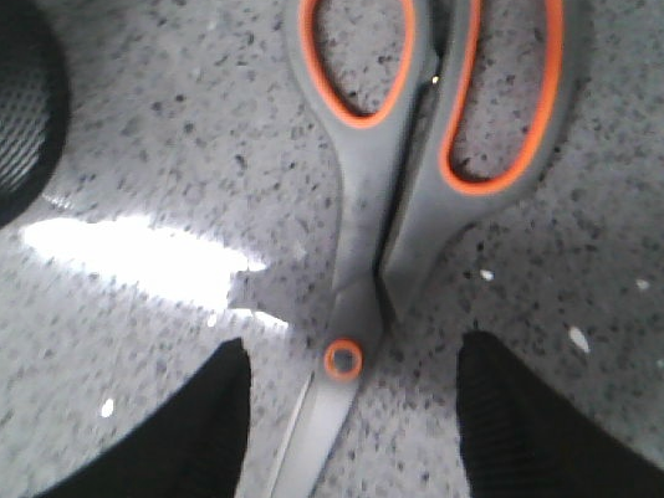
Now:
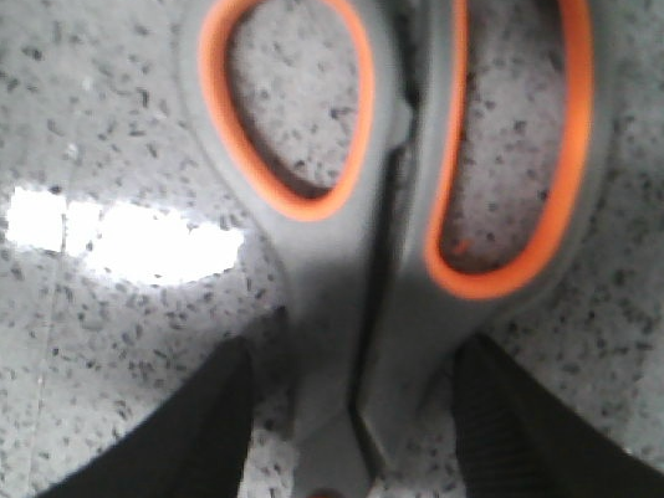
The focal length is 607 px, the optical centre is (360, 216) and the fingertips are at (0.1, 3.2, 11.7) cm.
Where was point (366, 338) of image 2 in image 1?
[390, 221]
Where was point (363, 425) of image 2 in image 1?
[382, 283]
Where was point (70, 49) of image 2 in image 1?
[204, 0]
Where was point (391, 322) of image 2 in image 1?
[409, 208]
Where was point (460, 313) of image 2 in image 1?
[458, 206]
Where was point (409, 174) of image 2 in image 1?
[431, 105]
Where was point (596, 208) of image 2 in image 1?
[561, 142]
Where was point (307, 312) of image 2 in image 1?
[351, 197]
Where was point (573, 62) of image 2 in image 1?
[549, 34]
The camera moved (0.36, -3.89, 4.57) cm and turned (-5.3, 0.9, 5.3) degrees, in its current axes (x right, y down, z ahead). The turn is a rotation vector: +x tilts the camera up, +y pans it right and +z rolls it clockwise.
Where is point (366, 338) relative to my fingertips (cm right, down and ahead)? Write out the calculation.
Match in image 1: (390, 221)
Lens distortion: small
With the camera's turn undone = (390, 221) rotated by (5.3, -0.9, -5.3) degrees = (378, 162)
Disparity in y = 162 - 338 = -176 px
Pixels from centre = 162 - 216 = -54 px
Depth = (focal length · move down - pixels from centre · move ahead) / disparity = (607 · (-3.89) - (-54) · 4.57) / (-176) = (-2361.23 - (-246.78)) / (-176) = -2114.45 / (-176) = 12.0 cm
Right of the camera = (x - centre x) · depth / focal length = (366 - 360) · 12.0 / 607 = 0.1 cm
Down from the camera = (y - centre y) · depth / focal length = (338 - 216) · 12.0 / 607 = 2.4 cm
From the fingertips = (right, down, depth) - fingertips = (0.1, 2.4, 12.0) - (0.1, 3.2, 11.7) = (0.0, -0.8, 0.3) cm
If I closed now, would that point be between the fingertips? maybe
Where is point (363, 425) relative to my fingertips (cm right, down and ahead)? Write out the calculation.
Match in image 1: (382, 283)
Lens distortion: small
With the camera's turn undone = (382, 283) rotated by (5.3, -0.9, -5.3) degrees = (376, 225)
Disparity in y = 225 - 425 = -200 px
Pixels from centre = 225 - 216 = 9 px
Depth = (focal length · move down - pixels from centre · move ahead) / disparity = (607 · (-3.89) - 9 · 4.57) / (-200) = (-2361.23 - 41.13) / (-200) = -2402.36 / (-200) = 12.0 cm
Right of the camera = (x - centre x) · depth / focal length = (363 - 360) · 12.0 / 607 = 0.1 cm
Down from the camera = (y - centre y) · depth / focal length = (425 - 216) · 12.0 / 607 = 4.1 cm
From the fingertips = (right, down, depth) - fingertips = (0.1, 4.1, 12.0) - (0.1, 3.2, 11.7) = (0.0, 0.9, 0.3) cm
If I closed now, would that point be between the fingertips? yes
